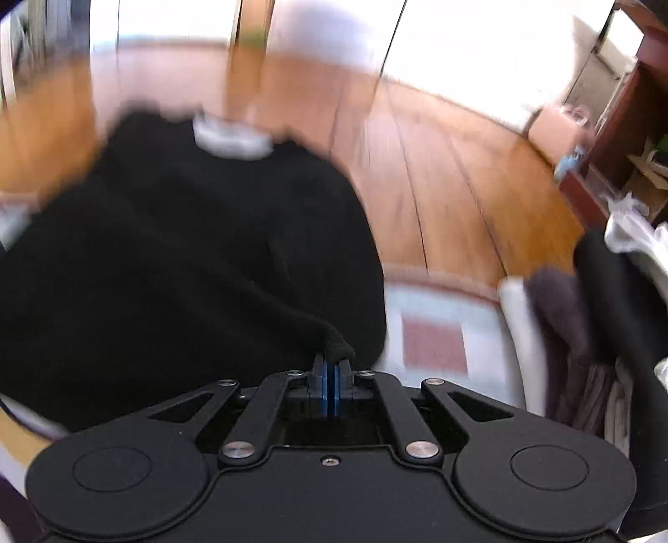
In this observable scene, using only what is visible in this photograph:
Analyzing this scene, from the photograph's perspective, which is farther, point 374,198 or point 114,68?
point 114,68

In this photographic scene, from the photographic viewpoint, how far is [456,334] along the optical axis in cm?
33.0

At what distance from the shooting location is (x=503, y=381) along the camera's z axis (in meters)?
0.303

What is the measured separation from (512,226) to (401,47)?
890mm

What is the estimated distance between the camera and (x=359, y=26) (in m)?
0.825

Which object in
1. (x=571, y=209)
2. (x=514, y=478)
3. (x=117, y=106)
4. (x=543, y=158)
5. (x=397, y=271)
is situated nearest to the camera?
(x=514, y=478)

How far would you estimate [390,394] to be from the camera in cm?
8.3

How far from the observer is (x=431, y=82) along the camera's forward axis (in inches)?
39.46

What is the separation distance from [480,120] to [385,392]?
4.178ft

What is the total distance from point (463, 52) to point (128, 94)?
47.41 inches

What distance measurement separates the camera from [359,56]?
0.917 metres

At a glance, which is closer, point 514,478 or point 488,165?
point 514,478

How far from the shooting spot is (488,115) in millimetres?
1076

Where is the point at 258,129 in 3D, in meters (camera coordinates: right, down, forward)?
(-0.141, -0.318, 0.541)

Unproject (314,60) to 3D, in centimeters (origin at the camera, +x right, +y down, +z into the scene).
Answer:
(-5.8, -86.6, 93.3)

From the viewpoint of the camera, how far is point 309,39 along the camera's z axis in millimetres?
865

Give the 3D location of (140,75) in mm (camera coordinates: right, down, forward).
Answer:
(-638, -722, 703)

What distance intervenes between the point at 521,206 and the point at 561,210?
0.232m

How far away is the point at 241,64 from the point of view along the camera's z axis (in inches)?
32.89

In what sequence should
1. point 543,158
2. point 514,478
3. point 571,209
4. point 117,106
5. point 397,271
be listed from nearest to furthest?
point 514,478 → point 397,271 → point 117,106 → point 571,209 → point 543,158

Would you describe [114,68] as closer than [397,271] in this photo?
No

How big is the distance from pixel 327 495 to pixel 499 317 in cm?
38.3

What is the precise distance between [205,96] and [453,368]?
784 mm
